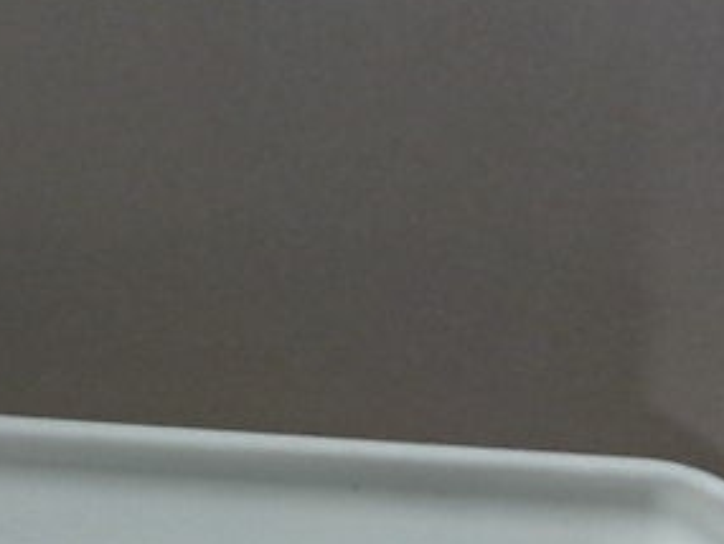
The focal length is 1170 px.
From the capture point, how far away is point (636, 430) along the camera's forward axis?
0.664 feet

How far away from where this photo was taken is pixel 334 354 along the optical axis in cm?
20.9

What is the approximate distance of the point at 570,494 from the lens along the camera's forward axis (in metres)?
0.20

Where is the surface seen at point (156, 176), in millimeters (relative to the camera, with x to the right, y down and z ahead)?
(-36, -17, 214)

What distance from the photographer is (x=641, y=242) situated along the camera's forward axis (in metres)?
0.20

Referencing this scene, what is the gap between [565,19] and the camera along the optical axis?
20.6 centimetres

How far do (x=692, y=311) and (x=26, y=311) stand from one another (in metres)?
0.12

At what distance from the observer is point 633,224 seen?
20.3 centimetres

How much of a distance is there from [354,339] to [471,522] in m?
0.04

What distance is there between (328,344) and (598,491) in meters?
0.05

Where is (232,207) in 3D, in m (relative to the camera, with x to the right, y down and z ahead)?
(-0.023, -0.011, 0.212)

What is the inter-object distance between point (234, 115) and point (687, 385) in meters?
0.09

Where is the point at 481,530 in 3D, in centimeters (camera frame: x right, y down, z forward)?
(2.1, 4.5, 20.3)

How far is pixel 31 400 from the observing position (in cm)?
21.6

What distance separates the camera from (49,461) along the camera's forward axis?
214mm

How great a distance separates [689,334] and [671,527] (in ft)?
0.11

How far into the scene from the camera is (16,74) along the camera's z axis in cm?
21.8

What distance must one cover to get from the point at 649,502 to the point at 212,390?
8.0 cm
